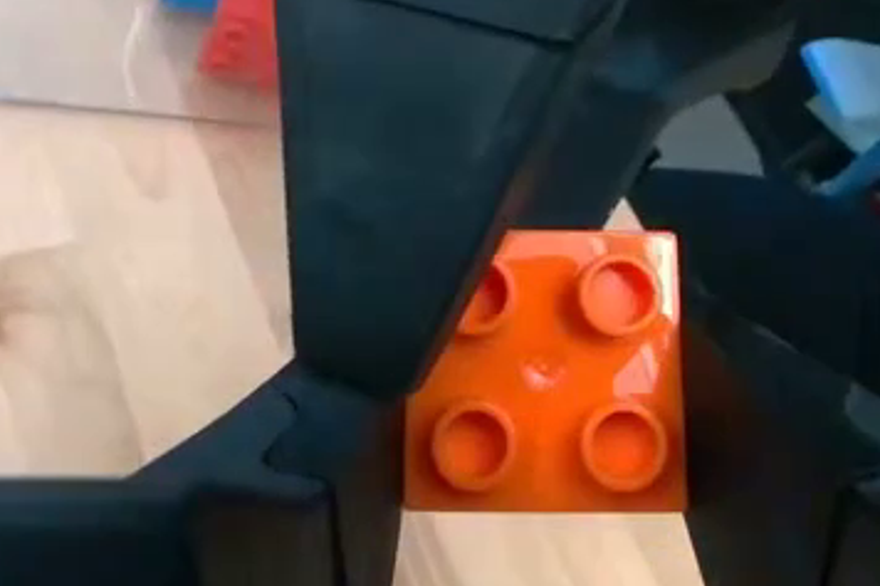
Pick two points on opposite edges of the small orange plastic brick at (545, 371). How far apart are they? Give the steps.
Physical size ≈ 3.1 cm
Edge pixels: (545, 233), (545, 510)
Size in pixels = 510 - 233 = 277 px
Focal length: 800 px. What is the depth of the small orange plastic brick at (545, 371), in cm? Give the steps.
Distance = focal length * physical size / size in pixels = 800 * 3.1 / 277 = 9.0 cm
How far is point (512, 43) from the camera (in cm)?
7.0
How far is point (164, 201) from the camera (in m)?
0.260
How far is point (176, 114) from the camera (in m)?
0.280
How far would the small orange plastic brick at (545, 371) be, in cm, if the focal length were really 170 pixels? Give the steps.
Distance = focal length * physical size / size in pixels = 170 * 3.1 / 277 = 1.9 cm
